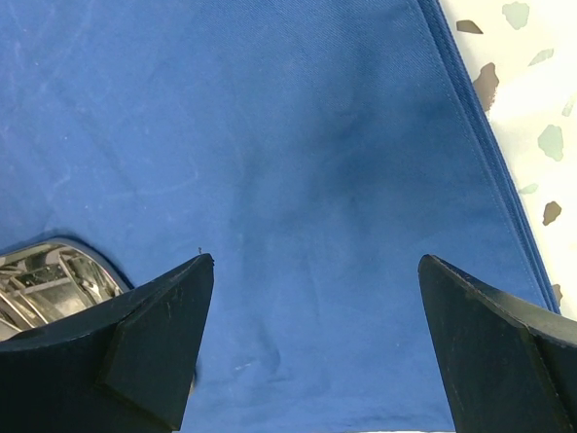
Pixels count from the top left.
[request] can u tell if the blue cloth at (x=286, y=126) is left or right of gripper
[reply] left
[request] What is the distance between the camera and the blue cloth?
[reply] 18.3 centimeters
